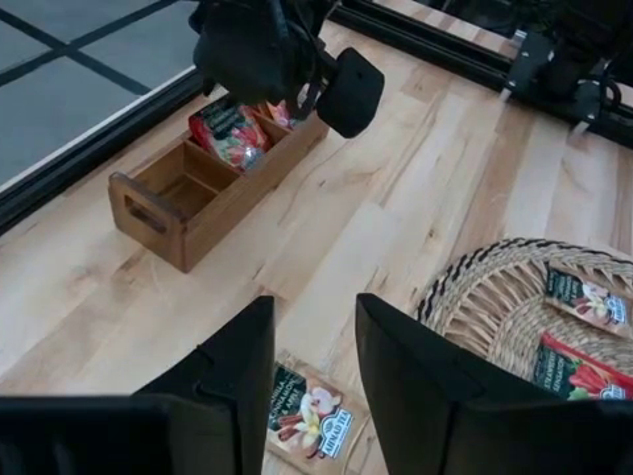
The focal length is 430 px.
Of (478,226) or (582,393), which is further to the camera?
(478,226)

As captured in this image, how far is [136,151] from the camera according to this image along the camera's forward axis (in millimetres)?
397

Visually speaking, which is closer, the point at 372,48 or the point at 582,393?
the point at 582,393

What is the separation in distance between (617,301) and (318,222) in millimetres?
267

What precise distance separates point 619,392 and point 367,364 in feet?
1.076

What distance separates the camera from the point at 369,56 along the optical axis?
0.602 meters

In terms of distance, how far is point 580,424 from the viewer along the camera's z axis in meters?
0.039

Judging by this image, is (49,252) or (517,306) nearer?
(49,252)

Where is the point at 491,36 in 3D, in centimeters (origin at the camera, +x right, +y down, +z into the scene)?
(28.4, -32.8, 72.2)

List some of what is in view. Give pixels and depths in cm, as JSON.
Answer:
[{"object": "cream sachet", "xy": [311, 414], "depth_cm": 27.4}, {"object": "tray", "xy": [172, 210], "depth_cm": 29.0}]

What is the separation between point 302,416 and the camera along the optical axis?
27.2 centimetres

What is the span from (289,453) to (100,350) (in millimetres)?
140

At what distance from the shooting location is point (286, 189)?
40.6 centimetres

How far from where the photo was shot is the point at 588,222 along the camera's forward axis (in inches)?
18.54

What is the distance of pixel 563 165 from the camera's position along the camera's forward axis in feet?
1.738

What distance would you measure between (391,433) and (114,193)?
11.34 inches

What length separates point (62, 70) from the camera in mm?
1752

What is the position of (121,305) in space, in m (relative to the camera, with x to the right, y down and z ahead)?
(-0.140, 0.049, 0.296)
